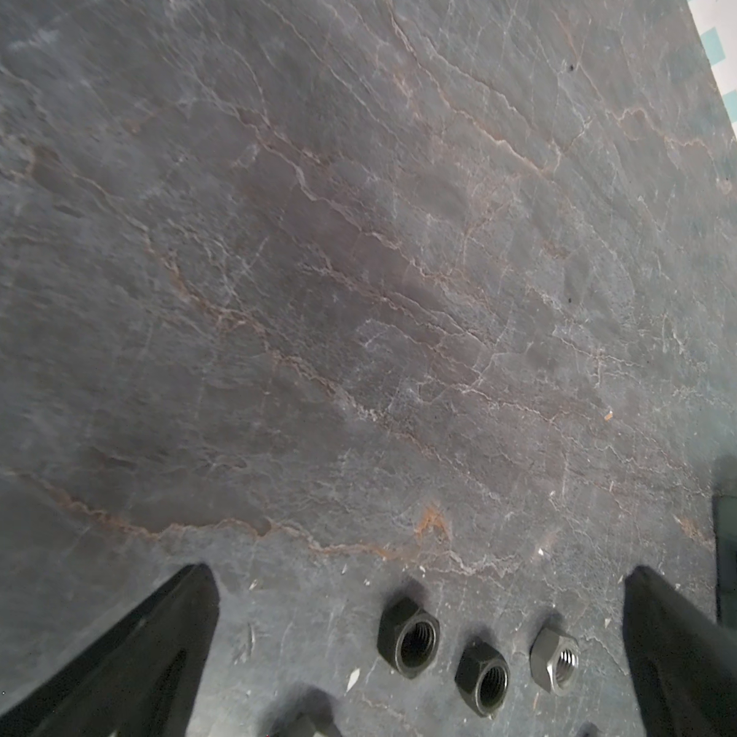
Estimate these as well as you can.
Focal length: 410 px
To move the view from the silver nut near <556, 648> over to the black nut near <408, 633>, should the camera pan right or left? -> Left
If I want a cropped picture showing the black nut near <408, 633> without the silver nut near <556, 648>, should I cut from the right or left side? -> Right
